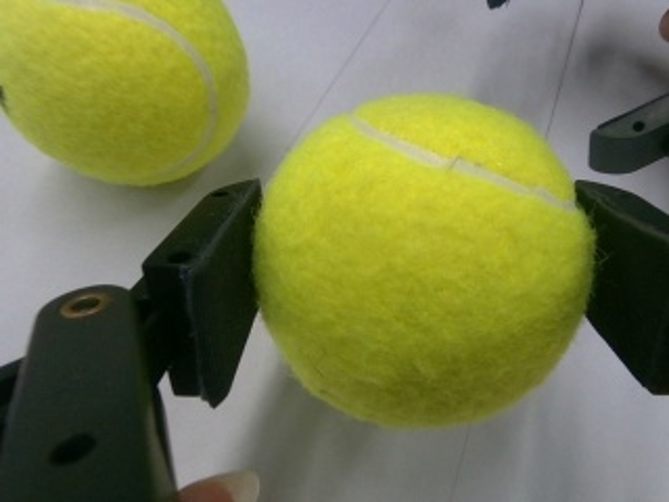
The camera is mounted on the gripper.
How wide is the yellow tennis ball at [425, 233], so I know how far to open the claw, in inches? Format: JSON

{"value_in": 2.6}

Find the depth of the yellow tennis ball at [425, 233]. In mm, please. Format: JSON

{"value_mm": 74}

